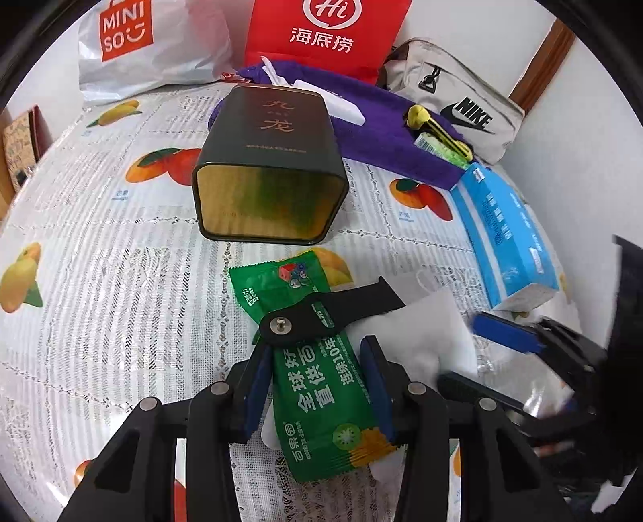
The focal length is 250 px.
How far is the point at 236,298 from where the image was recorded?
135 millimetres

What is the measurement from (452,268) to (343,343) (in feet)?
0.467

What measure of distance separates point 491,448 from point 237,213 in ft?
0.503

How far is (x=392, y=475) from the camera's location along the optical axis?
106mm

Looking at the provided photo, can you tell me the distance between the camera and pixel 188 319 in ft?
0.396

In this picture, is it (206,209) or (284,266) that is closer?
(206,209)

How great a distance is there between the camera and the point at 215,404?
67 mm

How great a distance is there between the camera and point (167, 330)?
0.114 metres

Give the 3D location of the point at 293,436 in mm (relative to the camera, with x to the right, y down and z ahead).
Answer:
(-11, 72, 97)

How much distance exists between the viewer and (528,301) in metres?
0.179

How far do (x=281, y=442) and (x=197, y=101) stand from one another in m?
0.352

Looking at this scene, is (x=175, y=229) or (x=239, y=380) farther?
(x=175, y=229)

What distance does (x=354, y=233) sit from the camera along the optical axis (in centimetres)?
18.3

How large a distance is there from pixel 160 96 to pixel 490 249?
0.444 m

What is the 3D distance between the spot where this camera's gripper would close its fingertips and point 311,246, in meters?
0.068

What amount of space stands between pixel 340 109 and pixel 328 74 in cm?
17.1

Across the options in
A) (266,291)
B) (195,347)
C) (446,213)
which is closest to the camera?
(195,347)

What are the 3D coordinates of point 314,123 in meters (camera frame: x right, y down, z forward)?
(-0.002, -0.098, 0.133)

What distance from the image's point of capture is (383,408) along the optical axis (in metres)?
0.076

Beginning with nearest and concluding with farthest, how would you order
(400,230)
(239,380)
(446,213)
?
(239,380) → (400,230) → (446,213)

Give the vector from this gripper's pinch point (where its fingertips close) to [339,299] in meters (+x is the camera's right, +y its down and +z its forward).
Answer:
(0.012, -0.023, 0.004)

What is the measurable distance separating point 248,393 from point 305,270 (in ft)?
0.281

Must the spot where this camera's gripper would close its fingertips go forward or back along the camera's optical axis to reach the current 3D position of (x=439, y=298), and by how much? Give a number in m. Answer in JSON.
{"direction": "forward", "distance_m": 0.022}

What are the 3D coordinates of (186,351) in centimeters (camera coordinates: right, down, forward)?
(-6.8, 3.8, 11.2)

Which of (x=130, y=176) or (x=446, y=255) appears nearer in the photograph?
(x=130, y=176)

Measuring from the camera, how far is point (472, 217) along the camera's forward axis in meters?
0.223

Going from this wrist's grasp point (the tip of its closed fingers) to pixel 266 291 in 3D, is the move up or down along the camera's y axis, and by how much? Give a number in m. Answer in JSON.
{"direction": "up", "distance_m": 0.028}
